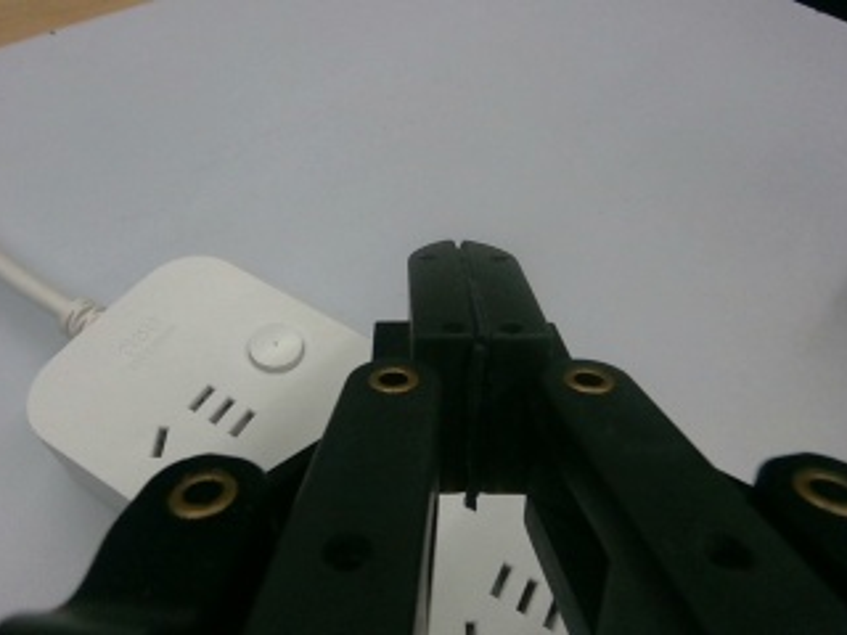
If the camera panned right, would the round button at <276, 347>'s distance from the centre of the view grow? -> yes
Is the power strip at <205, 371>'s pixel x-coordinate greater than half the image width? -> no
